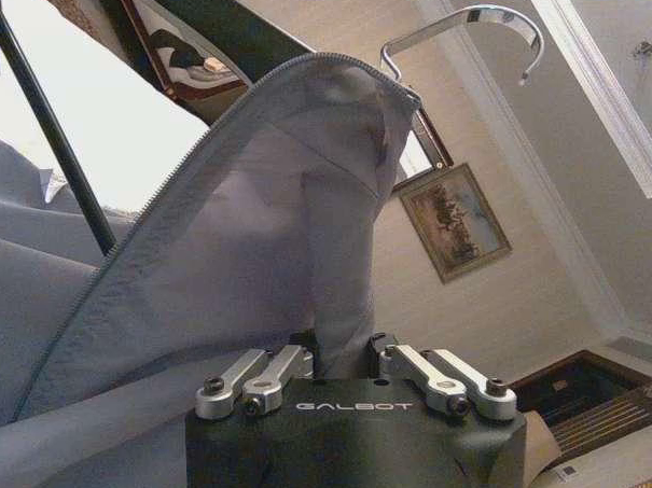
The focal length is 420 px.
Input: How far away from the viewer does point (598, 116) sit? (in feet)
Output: 8.2 feet
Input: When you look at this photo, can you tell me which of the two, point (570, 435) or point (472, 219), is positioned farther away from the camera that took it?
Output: Point (472, 219)
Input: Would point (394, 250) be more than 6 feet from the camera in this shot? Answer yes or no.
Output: Yes
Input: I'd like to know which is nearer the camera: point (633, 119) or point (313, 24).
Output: Point (633, 119)
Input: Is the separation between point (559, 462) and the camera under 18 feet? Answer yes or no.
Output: Yes
